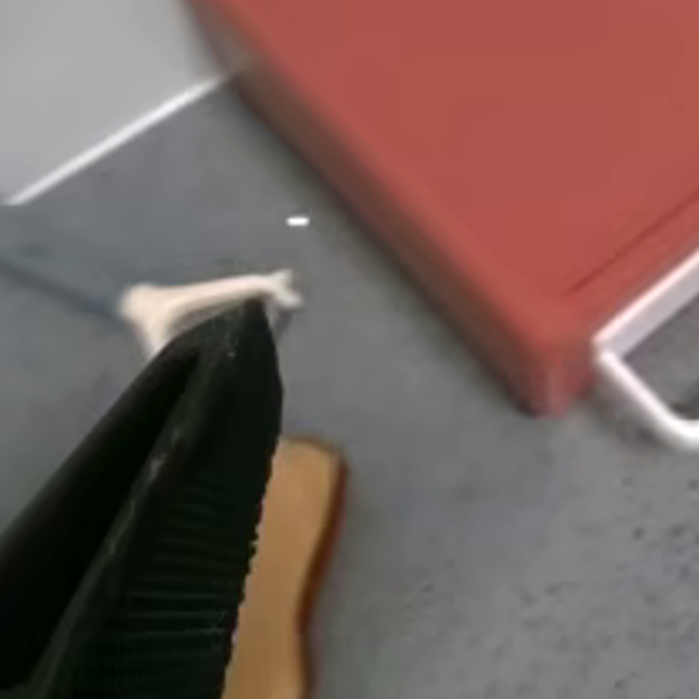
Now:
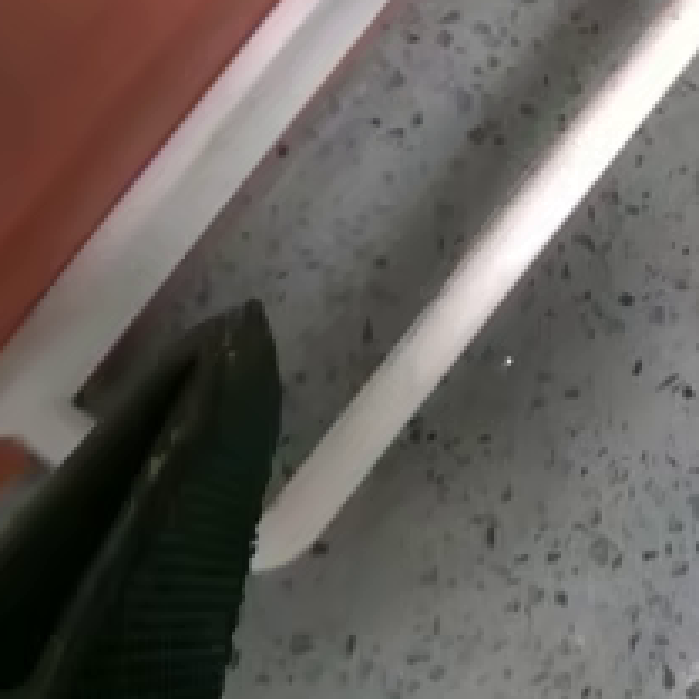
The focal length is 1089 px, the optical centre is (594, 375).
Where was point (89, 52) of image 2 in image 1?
[697, 199]
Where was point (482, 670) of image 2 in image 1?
out of view
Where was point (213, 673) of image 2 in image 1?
on the gripper
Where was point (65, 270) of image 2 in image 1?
[653, 287]
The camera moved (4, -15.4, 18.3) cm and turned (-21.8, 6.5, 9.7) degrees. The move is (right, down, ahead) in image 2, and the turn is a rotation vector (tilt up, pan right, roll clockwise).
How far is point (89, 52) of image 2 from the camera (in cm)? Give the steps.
In image 1: (697, 199)
Lens distortion: small
Corrected for the turn = (697, 199) rotated by (21.8, -6.5, -9.7) degrees = (504, -283)
Shift in x = 504 − 89 = 415 px
Pixels from centre = 504 − 594 = -90 px
Depth = (focal length × move right − pixels from centre × move ahead) / shift = (1089 × 4 − (-90) × 18.3) / 415 = (4356 − (-1647)) / 415 = 6003 / 415 = 14.5 cm
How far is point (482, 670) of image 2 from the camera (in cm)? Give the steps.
In image 1: out of view, so can't triangulate
Estimated depth ≈ 22.4 cm
